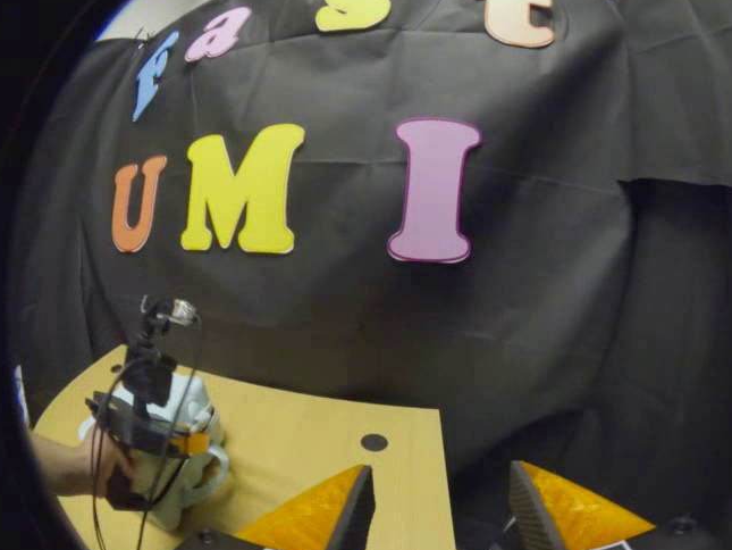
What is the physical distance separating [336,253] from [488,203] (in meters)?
0.32

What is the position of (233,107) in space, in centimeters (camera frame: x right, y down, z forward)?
(-32.0, -44.7, 74.6)

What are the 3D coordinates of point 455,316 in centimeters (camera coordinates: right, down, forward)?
(18.5, 9.4, 75.2)

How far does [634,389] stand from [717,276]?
0.33 metres

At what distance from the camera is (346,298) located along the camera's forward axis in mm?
781

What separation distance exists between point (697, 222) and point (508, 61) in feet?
1.69

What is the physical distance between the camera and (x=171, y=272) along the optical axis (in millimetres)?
821

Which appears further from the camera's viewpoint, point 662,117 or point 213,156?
point 213,156

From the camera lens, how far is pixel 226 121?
75.7 cm

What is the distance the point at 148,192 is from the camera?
0.78 m

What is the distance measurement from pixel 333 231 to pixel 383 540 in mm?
653

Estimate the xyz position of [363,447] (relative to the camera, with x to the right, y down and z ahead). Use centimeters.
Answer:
(-1.5, 38.8, 68.1)

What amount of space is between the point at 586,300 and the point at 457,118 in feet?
1.65

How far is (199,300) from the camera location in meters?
0.83

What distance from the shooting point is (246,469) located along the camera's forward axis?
0.58m

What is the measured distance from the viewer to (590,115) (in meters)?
0.62

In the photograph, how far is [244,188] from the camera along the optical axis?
0.78m

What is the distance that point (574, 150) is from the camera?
25.39 inches

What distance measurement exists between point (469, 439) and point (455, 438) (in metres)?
0.04

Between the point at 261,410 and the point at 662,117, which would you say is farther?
the point at 261,410

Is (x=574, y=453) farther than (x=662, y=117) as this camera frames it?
Yes
